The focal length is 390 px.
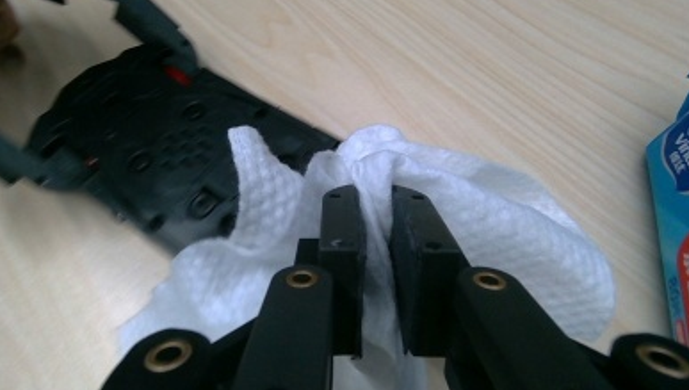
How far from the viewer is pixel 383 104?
0.640 ft

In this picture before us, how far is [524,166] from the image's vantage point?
176 mm

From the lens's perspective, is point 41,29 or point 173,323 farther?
point 41,29

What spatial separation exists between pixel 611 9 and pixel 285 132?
0.23 metres

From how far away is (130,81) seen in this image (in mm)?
155

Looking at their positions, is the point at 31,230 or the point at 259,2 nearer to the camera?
the point at 31,230

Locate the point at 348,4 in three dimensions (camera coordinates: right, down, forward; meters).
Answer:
(0.002, -0.119, 0.238)

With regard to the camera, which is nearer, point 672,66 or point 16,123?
point 16,123

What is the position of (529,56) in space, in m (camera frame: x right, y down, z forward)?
(0.103, -0.077, 0.215)

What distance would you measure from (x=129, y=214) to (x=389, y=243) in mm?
91

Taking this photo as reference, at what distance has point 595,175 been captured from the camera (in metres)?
0.17

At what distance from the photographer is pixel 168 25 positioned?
6.45 inches

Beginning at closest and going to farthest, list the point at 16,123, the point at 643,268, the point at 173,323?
the point at 173,323
the point at 643,268
the point at 16,123

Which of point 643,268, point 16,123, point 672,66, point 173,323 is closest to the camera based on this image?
point 173,323

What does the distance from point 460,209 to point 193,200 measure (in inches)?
3.42

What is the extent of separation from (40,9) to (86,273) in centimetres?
19.1

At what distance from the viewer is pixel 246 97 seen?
0.15 m

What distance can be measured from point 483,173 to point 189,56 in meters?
0.13

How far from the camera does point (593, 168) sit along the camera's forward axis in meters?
0.18

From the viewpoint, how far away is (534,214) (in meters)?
0.11

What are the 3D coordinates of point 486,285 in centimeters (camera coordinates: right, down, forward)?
(2.4, 1.5, 6.6)

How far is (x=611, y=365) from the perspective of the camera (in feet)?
0.18

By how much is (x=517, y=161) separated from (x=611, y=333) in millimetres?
77
